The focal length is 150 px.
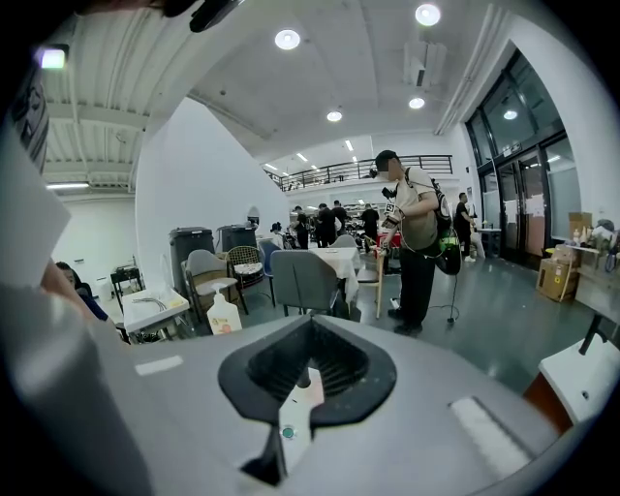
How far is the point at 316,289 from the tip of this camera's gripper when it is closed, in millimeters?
772

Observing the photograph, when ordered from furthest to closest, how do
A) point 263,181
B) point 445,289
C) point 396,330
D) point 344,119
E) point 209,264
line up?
point 344,119, point 263,181, point 445,289, point 209,264, point 396,330

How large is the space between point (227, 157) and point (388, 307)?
381.4cm

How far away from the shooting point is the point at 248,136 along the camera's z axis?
218.97 inches

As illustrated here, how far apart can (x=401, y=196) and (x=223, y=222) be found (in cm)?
283.1

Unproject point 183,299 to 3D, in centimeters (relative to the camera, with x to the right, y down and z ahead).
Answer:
(-94.8, 41.0, 80.6)

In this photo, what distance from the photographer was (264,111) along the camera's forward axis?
431.0 centimetres

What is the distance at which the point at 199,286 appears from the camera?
118.4 cm

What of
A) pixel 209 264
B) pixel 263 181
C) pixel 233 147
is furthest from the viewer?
pixel 263 181

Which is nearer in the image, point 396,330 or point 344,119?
point 396,330

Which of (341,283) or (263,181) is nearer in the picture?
(341,283)

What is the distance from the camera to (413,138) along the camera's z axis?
4248 mm

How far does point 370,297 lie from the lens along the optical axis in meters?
1.771

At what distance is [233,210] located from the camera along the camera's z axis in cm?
275.8

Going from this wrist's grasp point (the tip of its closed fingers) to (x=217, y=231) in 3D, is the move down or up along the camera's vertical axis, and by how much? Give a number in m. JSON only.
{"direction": "up", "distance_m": 0.271}

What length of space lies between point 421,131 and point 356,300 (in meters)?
6.550

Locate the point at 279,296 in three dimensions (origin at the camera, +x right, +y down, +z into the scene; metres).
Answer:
(-0.239, 0.367, 0.948)

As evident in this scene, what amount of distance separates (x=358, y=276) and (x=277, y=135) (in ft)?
23.457

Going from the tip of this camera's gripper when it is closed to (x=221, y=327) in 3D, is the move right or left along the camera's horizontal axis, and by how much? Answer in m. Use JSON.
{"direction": "left", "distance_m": 0.310}

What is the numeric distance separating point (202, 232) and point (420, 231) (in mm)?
2317

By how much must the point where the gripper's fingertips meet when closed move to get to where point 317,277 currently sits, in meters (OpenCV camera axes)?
(0.024, 0.143, 0.715)

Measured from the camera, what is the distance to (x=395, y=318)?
1279 millimetres

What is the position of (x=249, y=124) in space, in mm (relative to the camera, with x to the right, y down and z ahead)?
(-2755, -5049, 4858)

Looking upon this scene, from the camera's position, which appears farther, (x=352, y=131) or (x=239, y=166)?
(x=352, y=131)

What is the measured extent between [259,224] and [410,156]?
5695 mm

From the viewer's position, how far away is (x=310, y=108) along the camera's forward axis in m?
4.278

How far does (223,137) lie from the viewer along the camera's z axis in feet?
7.730
